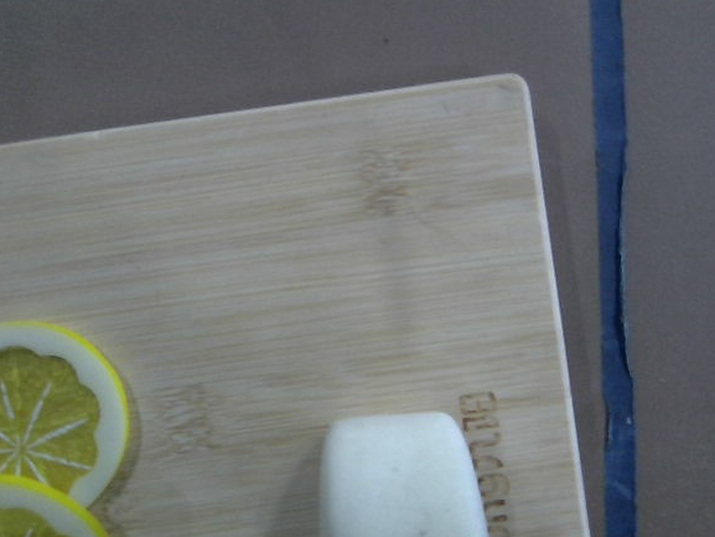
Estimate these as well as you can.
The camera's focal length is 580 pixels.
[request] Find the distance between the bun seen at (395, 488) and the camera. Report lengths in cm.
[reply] It's roughly 12.9 centimeters from the lens.
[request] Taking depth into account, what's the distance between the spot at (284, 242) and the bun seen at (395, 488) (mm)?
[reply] Around 70 millimeters, point to point.
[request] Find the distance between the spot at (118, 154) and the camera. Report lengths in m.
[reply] Maybe 0.159 meters.
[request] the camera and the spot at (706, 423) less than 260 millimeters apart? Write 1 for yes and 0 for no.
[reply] 1
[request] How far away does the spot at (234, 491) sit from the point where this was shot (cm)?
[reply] Maybe 15.8 centimeters.
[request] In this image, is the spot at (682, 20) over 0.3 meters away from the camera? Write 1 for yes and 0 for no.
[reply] 0
